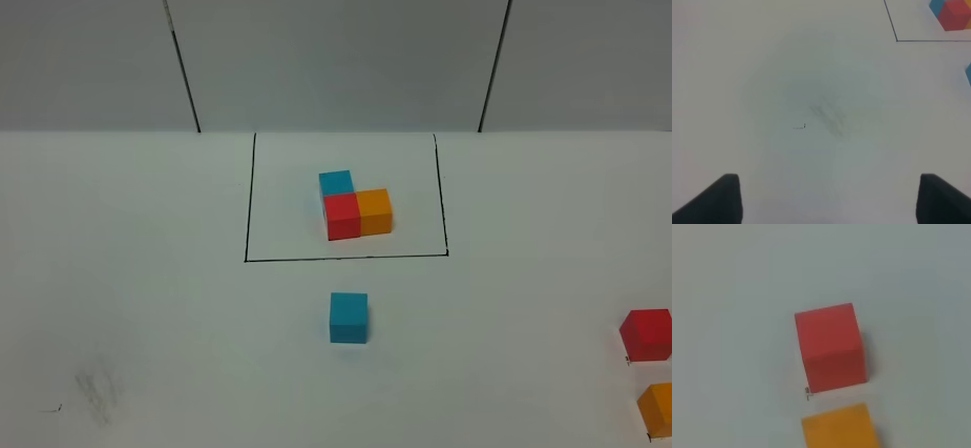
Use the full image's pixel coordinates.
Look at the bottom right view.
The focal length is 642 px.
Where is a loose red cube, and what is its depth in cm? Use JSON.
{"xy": [831, 345], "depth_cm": 41.7}
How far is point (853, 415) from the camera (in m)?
0.388
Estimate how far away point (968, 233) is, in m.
0.555
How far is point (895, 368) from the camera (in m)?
0.464
